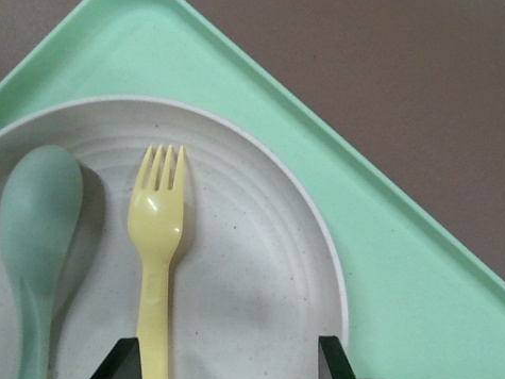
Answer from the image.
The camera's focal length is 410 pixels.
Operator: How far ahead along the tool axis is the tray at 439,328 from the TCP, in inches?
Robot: Approx. 1.3 inches.
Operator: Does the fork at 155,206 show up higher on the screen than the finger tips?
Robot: Yes.
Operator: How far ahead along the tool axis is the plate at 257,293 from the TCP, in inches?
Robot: Approx. 1.5 inches.
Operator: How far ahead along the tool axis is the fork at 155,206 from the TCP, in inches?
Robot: Approx. 1.0 inches.
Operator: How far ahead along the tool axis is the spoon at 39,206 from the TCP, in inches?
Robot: Approx. 0.4 inches.
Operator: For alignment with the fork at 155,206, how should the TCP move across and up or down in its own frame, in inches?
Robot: To line the gripper up with the fork at 155,206 in its own frame, it should move 1.3 inches to the left and 2.2 inches up.
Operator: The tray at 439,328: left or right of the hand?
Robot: The answer is right.
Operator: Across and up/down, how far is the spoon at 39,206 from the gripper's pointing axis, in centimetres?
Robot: It's 7.7 centimetres to the left and 5.9 centimetres up in the gripper's frame.
